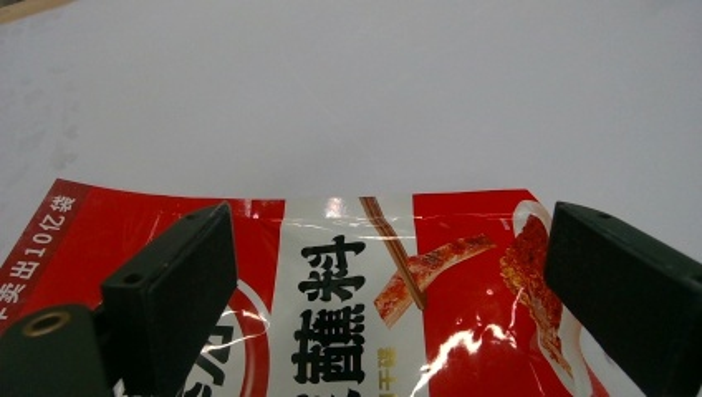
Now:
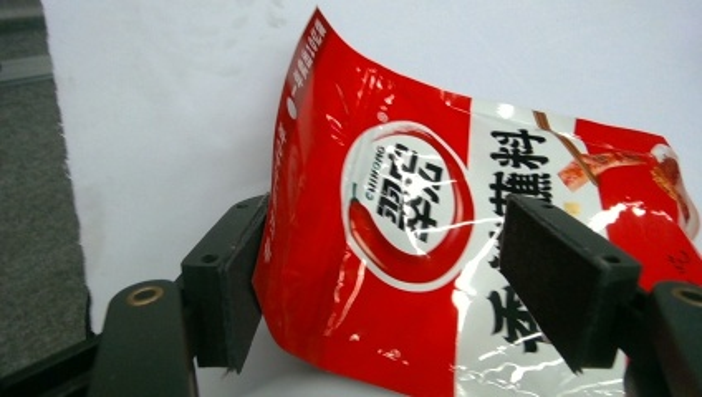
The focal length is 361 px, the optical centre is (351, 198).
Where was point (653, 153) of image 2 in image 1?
[514, 217]
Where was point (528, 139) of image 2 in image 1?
[344, 252]
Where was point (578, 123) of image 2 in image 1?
[416, 199]
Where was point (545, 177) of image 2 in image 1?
[358, 311]
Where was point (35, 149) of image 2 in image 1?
hidden
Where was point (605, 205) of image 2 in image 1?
[430, 343]
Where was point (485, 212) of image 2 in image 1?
[283, 381]
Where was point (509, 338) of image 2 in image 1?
out of view
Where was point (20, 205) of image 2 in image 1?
out of view
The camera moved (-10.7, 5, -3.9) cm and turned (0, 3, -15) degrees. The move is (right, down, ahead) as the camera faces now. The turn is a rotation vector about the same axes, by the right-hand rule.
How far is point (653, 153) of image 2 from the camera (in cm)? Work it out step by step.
Match in image 1: (514, 217)
Lens distortion: small
With the camera's turn undone = (514, 217) rotated by (0, -3, 15) degrees = (482, 255)
Disparity in x = 482 - 653 = -171 px
Pixels from centre = 482 - 351 = 131 px
Depth = (focal length * move right - pixels from centre * move ahead) / disparity = (361 * (-10.7) - 131 * (-3.9)) / (-171) = (-3862.7 - (-510.9)) / (-171) = -3351.8 / (-171) = 19.6 cm
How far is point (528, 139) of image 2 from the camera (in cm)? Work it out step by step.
Match in image 1: (344, 252)
Lens distortion: small
With the camera's turn undone = (344, 252) rotated by (0, -3, 15) degrees = (311, 246)
Disparity in x = 311 - 528 = -217 px
Pixels from centre = 311 - 351 = -40 px
Depth = (focal length * move right - pixels from centre * move ahead) / disparity = (361 * (-10.7) - (-40) * (-3.9)) / (-217) = (-3862.7 - 156) / (-217) = -4018.7 / (-217) = 18.5 cm
